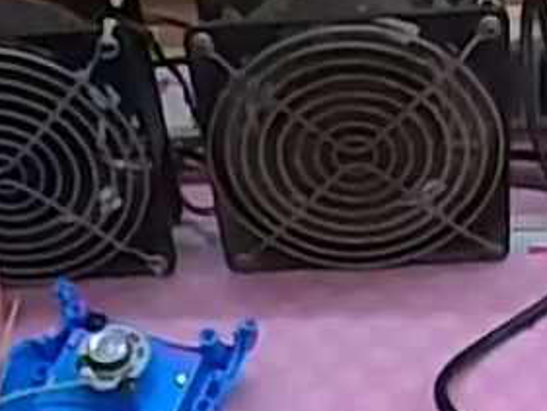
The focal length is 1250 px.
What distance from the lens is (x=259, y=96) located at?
47.4cm

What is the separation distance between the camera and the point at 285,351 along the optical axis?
1.616 ft

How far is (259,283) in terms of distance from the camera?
533 millimetres

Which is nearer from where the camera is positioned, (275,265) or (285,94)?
(285,94)

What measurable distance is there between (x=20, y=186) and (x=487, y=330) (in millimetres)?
194

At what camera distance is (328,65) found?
46.6 cm

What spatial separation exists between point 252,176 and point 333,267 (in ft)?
0.205

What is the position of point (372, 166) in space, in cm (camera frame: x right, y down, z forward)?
(3.9, -1.5, 49.1)

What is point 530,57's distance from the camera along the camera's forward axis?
553mm

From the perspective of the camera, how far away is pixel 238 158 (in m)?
0.492

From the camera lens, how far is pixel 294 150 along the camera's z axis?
488 millimetres

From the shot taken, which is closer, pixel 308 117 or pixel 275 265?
pixel 308 117

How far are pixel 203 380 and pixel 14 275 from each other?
0.375ft

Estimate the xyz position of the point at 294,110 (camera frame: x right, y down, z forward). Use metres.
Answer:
(0.008, -0.036, 0.478)

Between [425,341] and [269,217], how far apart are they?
0.082 m

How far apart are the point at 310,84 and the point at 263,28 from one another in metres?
0.028

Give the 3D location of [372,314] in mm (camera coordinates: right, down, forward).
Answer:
(40, 44, 506)

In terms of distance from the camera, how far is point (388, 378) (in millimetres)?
471

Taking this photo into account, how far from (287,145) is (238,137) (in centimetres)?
1.9

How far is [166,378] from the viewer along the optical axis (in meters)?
0.446
